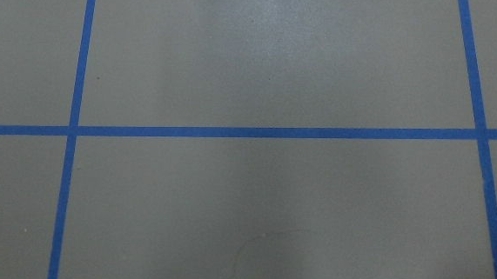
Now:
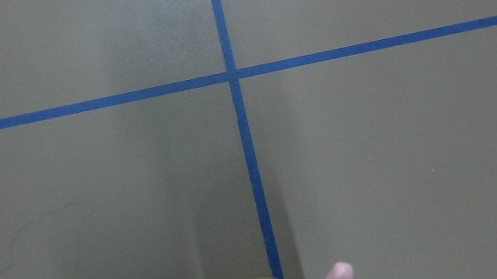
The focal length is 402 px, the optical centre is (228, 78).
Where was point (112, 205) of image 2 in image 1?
[338, 242]
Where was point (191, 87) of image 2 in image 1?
[433, 137]
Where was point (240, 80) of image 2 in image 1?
[490, 141]
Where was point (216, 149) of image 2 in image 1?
[455, 211]
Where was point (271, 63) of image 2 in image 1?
out of view
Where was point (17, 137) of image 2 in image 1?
[249, 150]
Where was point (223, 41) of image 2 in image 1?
[474, 94]
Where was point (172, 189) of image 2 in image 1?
[403, 242]
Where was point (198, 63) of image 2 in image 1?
[444, 113]
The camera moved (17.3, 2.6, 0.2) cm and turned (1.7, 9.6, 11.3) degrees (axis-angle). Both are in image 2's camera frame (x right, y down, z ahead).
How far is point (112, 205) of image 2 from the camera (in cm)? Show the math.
Same point in image 1: (338, 242)
Lens distortion: small
Without the rotation = (338, 242) rotated by (-1.7, -9.6, -11.3) degrees = (299, 232)
Parallax in x = 299 - 112 = 187 px
Pixels from centre = 299 - 228 = 71 px
Depth = (focal length * move right - pixels from centre * move ahead) / parallax = (402 * 17.3 - 71 * 0.2) / 187 = (6954.6 - 14.2) / 187 = 6940.4 / 187 = 37.1 cm
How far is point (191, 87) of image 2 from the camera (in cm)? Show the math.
Same point in image 1: (433, 137)
Lens distortion: small
Without the rotation = (433, 137) rotated by (-1.7, -9.6, -11.3) degrees = (363, 112)
Parallax in x = 363 - 191 = 172 px
Pixels from centre = 363 - 228 = 135 px
Depth = (focal length * move right - pixels from centre * move ahead) / parallax = (402 * 17.3 - 135 * 0.2) / 172 = (6954.6 - 27) / 172 = 6927.6 / 172 = 40.3 cm
